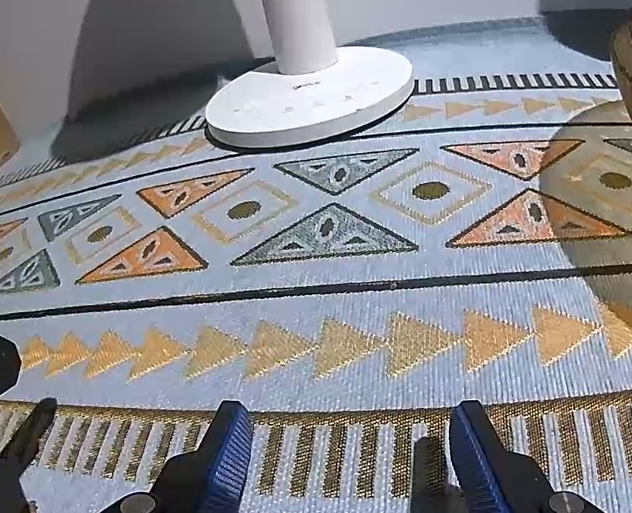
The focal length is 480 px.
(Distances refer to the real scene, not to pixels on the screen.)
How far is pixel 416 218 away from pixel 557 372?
102 mm

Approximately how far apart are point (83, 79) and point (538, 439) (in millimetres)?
534

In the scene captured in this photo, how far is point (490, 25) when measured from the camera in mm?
374

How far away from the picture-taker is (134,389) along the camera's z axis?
0.591ft

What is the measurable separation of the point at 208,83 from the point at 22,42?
0.244 metres

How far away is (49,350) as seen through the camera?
0.691ft

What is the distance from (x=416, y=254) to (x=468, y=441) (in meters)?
0.113

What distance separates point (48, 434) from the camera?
0.170 metres

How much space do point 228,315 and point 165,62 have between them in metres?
0.353

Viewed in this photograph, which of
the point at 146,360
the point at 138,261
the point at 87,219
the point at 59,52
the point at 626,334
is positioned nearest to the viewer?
the point at 626,334

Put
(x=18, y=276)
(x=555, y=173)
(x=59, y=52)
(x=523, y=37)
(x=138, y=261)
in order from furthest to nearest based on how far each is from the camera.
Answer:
(x=59, y=52) → (x=523, y=37) → (x=18, y=276) → (x=138, y=261) → (x=555, y=173)

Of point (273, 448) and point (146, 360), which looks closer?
point (273, 448)

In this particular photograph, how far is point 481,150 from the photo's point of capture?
0.254 m

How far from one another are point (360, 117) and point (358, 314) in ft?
0.500

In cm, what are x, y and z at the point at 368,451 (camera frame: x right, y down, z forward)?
(1.6, 6.1, 13.9)

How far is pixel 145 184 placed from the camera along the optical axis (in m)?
0.317

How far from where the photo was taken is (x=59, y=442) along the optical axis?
166mm

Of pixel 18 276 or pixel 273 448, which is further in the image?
pixel 18 276

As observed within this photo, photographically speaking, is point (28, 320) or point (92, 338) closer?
point (92, 338)

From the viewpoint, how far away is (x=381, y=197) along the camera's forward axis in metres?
0.240

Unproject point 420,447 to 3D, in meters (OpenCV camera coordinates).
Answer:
(0.032, 0.059, 0.136)

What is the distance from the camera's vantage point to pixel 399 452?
13.7 cm

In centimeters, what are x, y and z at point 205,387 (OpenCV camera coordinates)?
(-4.2, 4.9, 17.3)
